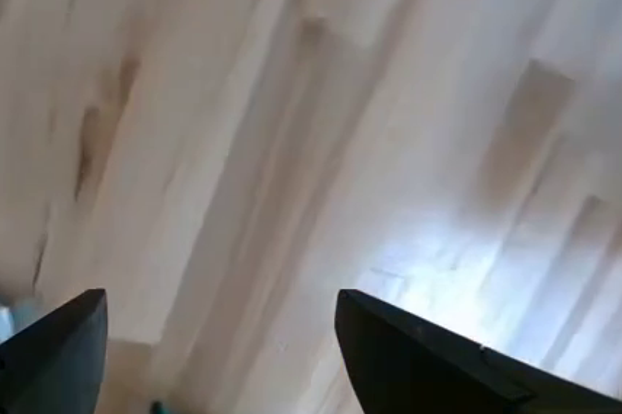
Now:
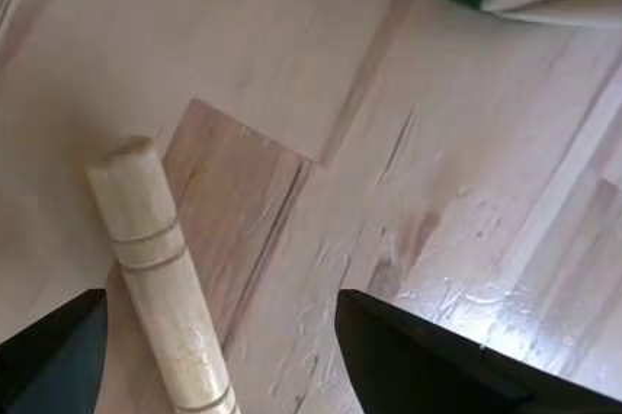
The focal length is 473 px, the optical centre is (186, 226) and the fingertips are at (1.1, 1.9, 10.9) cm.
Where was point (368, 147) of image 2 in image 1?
out of view
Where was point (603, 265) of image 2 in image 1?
[328, 102]
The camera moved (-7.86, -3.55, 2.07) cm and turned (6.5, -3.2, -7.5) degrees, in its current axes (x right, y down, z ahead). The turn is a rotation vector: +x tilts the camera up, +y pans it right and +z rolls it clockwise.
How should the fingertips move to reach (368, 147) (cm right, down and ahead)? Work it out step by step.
Match in image 1: out of view, so can't triangulate
Depth ≈ 13.1 cm
Right of the camera = (x - centre x) · depth / focal length = (368 - 186) · 13.1 / 473 = 5.0 cm
Down from the camera = (y - centre y) · depth / focal length = (147 - 226) · 13.1 / 473 = -2.2 cm
Offset = (right, down, depth) - fingertips = (5.0, -2.2, 13.1) - (1.1, 1.9, 10.9) = (3.9, -4.1, 2.2) cm
Between the fingers? no
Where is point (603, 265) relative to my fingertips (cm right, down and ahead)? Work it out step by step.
Match in image 1: (328, 102)
Lens distortion: small
Corrected for the turn = (328, 102) rotated by (-6.5, 3.2, 7.5) degrees = (366, 177)
Disparity in x = 366 - 603 = -237 px
Pixels from centre = 366 - 186 = 180 px
Depth = (focal length · move right - pixels from centre · move ahead) / disparity = (473 · (-7.86) - 180 · 2.07) / (-237) = (-3717.78 - 372.6) / (-237) = -4090.38 / (-237) = 17.3 cm
Right of the camera ≈ 15.5 cm
Down from the camera ≈ 1.4 cm
Offset = (right, down, depth) - fingertips = (15.5, 1.4, 17.3) - (1.1, 1.9, 10.9) = (14.4, -0.5, 6.4) cm
Between the fingers? no
